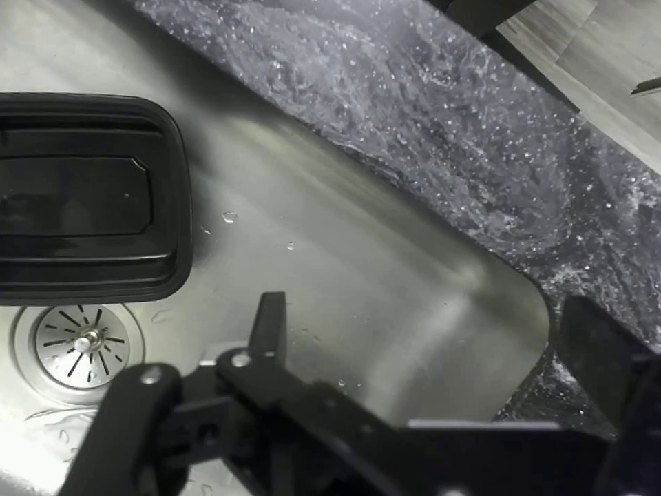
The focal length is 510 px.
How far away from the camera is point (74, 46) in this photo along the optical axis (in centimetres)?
38.5

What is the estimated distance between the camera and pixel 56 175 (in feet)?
1.314

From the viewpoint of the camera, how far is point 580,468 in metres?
0.085

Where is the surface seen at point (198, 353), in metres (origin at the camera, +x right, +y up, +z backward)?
(-0.116, -0.092, -0.445)

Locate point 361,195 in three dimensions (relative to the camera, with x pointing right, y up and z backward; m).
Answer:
(0.024, 0.041, -0.393)

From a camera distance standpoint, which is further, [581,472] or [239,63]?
[239,63]

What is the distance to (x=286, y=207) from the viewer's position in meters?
0.415

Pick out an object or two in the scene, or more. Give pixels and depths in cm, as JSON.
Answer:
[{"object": "black rectangular container", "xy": [65, 196], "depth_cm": 40.5}, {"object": "drain", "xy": [82, 345], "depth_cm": 44.5}]

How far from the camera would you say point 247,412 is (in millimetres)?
107

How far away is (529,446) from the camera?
0.298 feet

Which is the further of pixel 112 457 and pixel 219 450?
pixel 219 450

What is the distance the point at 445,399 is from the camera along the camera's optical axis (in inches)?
16.01

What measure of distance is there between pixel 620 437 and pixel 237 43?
0.239 metres

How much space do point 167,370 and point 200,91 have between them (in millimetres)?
324

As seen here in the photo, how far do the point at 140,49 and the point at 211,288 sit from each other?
196mm

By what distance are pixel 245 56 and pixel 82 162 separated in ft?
0.686

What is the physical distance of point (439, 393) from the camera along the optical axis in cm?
41.2

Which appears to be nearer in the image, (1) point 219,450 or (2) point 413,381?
(1) point 219,450
